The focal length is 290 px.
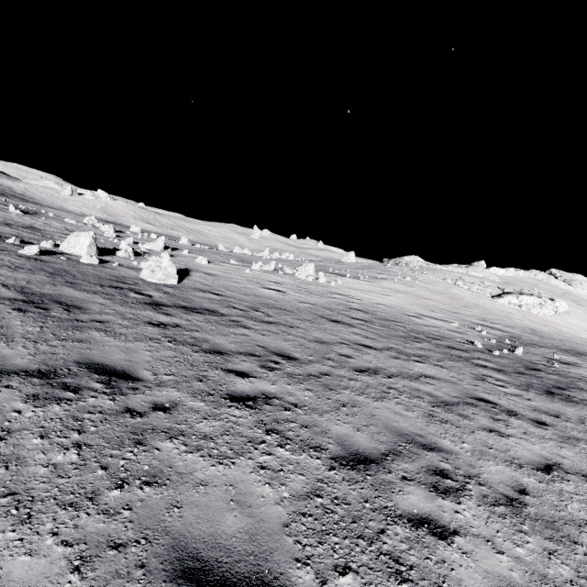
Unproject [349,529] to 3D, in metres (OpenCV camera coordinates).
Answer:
(0.62, 2.60, 3.23)

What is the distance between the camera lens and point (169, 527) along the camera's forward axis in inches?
108

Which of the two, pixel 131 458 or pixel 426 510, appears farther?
pixel 426 510

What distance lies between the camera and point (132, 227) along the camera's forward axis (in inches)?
1716

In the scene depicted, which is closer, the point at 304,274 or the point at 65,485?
the point at 65,485

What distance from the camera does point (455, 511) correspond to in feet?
12.8

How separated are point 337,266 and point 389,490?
128 ft

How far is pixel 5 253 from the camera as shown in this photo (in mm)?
11883

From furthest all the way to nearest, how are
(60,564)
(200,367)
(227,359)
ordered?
(227,359), (200,367), (60,564)

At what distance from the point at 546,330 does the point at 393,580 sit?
38.8 meters

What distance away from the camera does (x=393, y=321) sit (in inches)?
677

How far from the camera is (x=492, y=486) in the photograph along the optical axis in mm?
4625

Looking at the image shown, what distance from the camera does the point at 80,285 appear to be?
10.0 m

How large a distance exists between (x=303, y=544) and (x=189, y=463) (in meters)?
1.57

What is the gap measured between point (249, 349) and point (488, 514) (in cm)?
567

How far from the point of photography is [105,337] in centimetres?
653

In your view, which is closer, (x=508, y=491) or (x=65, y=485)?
(x=65, y=485)

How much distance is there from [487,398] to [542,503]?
4425 millimetres

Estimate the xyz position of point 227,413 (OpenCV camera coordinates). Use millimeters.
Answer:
(-1074, 1961, 4809)

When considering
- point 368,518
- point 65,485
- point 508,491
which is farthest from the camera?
point 508,491

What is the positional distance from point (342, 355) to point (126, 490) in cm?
711

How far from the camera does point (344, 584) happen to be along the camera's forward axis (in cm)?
265

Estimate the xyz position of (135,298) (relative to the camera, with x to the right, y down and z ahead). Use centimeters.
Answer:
(-545, 17, 1010)
